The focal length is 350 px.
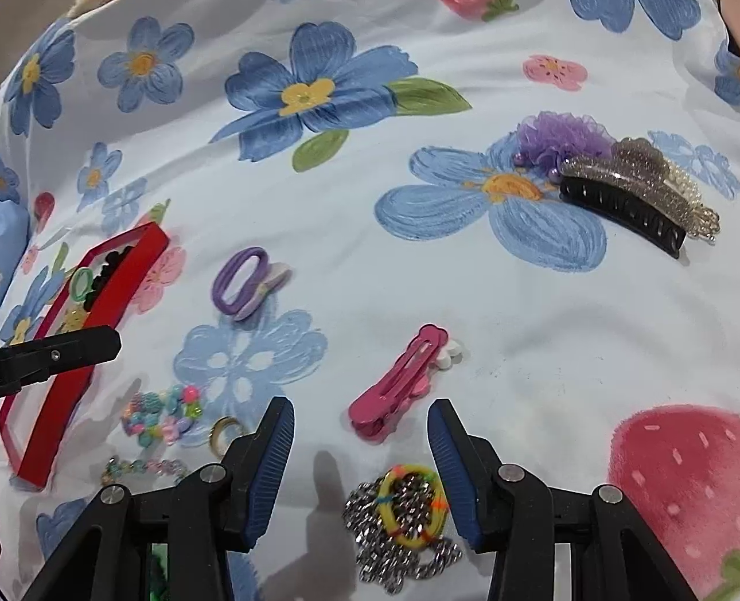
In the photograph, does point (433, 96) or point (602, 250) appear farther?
point (433, 96)

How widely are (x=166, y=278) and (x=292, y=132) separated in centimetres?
20.7

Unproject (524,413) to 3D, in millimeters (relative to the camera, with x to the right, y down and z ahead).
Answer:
(64, 45, 130)

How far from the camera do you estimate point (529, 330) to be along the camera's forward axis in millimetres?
150

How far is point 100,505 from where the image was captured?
53 mm

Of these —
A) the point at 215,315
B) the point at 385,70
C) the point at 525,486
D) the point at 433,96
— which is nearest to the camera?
the point at 525,486

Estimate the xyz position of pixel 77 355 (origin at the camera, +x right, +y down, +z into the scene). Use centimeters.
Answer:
(-14.1, 2.5, 12.6)

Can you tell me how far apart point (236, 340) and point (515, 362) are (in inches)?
6.21

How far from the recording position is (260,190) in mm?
303

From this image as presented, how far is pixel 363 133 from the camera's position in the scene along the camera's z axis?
1.042ft

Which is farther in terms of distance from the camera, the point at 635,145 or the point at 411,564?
the point at 635,145

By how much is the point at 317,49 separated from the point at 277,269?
1.231ft

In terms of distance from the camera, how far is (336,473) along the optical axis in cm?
13.9

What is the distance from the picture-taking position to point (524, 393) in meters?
0.135

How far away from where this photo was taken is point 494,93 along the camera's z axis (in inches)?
12.35

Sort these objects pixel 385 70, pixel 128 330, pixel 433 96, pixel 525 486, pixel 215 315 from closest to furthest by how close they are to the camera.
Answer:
1. pixel 525 486
2. pixel 215 315
3. pixel 128 330
4. pixel 433 96
5. pixel 385 70

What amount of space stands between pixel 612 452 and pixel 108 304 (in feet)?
1.219

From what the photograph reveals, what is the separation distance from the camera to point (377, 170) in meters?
0.269

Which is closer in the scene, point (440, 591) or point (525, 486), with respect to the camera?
point (525, 486)

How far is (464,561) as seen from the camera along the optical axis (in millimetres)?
99

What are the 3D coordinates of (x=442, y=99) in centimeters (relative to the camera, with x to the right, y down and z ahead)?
(7.7, -21.1, 32.3)

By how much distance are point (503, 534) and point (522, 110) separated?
34.6cm

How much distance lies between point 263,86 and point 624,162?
1.515ft
